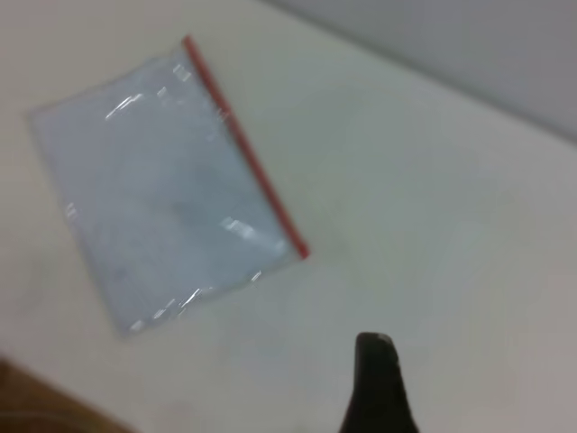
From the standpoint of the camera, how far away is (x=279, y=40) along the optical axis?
30.15 inches

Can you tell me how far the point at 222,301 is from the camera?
63.3 centimetres

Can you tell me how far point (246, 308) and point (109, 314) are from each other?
154mm

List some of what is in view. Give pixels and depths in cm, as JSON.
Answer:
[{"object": "bag", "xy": [158, 189], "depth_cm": 67.6}]

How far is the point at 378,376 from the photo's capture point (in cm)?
10.3

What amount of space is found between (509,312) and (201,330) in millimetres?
360

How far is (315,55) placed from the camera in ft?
2.50

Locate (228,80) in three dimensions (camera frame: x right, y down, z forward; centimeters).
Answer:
(-7.4, -18.8, 73.7)

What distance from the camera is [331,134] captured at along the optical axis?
719 mm

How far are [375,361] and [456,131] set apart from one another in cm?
67.7

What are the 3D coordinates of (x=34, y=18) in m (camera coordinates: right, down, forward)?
(-0.338, -0.276, 0.751)

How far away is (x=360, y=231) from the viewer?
0.68 m

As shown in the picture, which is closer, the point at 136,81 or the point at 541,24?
the point at 541,24

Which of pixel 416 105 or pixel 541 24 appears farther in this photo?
pixel 416 105

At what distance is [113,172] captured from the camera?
0.68 m

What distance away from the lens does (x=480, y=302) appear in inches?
25.68

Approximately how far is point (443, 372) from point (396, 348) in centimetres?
5.7
